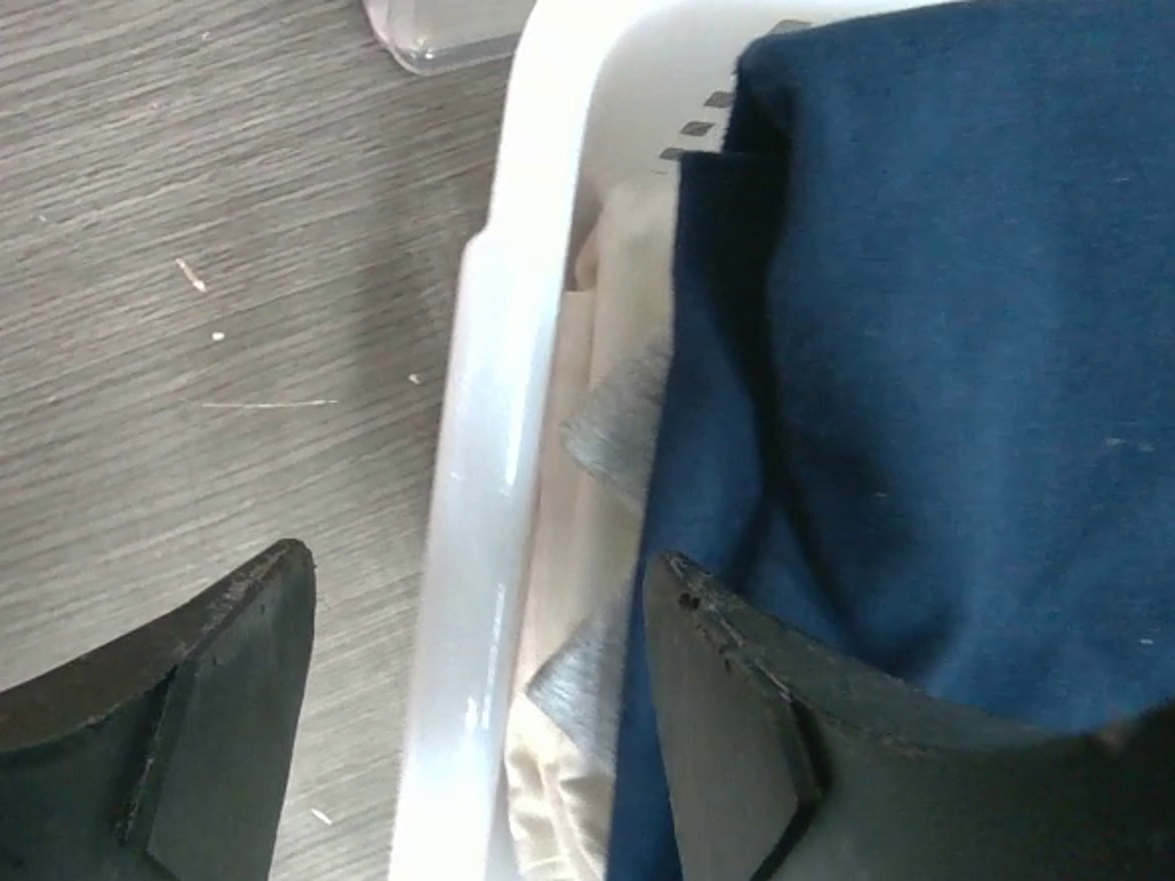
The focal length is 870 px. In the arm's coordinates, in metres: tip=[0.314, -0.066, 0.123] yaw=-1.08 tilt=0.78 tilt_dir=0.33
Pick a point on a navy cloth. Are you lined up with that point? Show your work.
Navy cloth: at (1003, 329)
Spot straight below the gripper: (473, 553)
Gap right in the picture ~ 0.074 m
Gap up in the picture ~ 0.039 m
Picture right, in the arm's axes = (cos(yaw), sin(yaw)) = (cos(-1.08), sin(-1.08)) = (0.471, -0.882)
Picture up, in the arm's axes = (-sin(yaw), cos(yaw)) = (0.882, 0.471)
Move = gap right * picture right + gap up * picture up = 0.074 * (0.471, -0.882) + 0.039 * (0.882, 0.471) = (0.069, -0.047) m
Target = tip + move = (0.314, -0.066) + (0.069, -0.047) = (0.383, -0.113) m
Distance to move = sqrt(0.069**2 + (-0.047)**2) = 0.083 m
Lined up (within 0.02 m)? 0.083 >= 0.02, so no
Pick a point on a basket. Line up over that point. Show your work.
Basket: at (473, 389)
Spot straight below the gripper: (473, 553)
Gap right in the picture ~ 0.000 m
Gap up in the picture ~ 0.030 m
Picture right, in the arm's axes = (cos(yaw), sin(yaw)) = (cos(-1.08), sin(-1.08)) = (0.471, -0.882)
Picture up, in the arm's axes = (-sin(yaw), cos(yaw)) = (0.882, 0.471)
Move = gap right * picture right + gap up * picture up = 0.000 * (0.471, -0.882) + 0.030 * (0.882, 0.471) = (0.026, 0.014) m
Target = tip + move = (0.314, -0.066) + (0.026, 0.014) = (0.340, -0.052) m
Distance to move = sqrt(0.026**2 + 0.014**2) = 0.030 m
Lined up before moving (within 0.02 m)? 0.030 >= 0.02, so no
